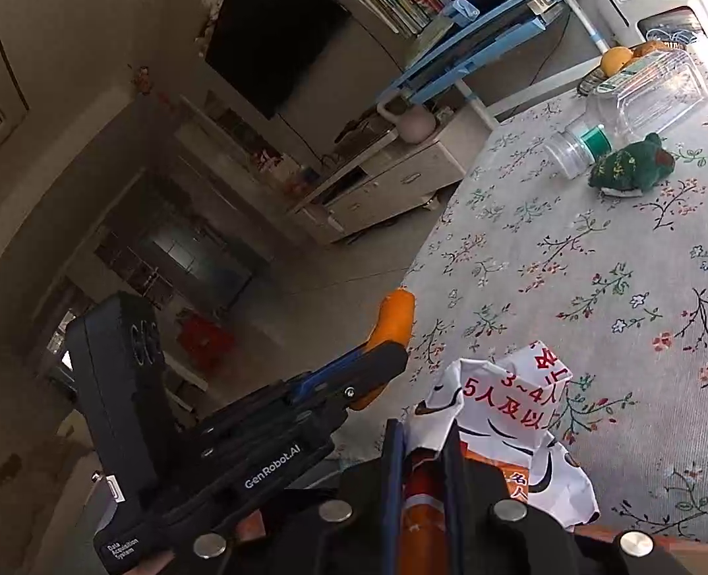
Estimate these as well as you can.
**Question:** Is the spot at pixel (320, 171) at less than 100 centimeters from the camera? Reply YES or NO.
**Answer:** NO.

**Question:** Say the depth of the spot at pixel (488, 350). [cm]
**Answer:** The spot at pixel (488, 350) sits about 24.2 centimeters away.

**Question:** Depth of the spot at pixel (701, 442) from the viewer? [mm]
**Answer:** Maybe 100 millimeters.

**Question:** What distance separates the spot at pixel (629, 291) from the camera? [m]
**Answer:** Approximately 0.181 meters.

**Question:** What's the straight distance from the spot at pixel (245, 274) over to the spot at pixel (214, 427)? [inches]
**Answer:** My estimate is 182.1 inches.

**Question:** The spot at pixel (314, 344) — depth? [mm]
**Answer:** The camera is 1933 millimeters from the spot at pixel (314, 344).

